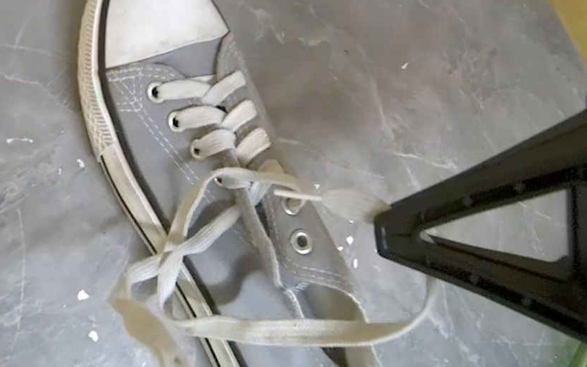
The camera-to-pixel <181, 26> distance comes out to 22 cm.
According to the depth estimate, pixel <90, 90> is 21 cm from the camera.
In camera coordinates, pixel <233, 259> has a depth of 22 cm.
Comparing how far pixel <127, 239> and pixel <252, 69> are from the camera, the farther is pixel <252, 69>.
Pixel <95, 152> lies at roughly 22 cm from the camera.
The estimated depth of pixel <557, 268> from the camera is 20 cm.
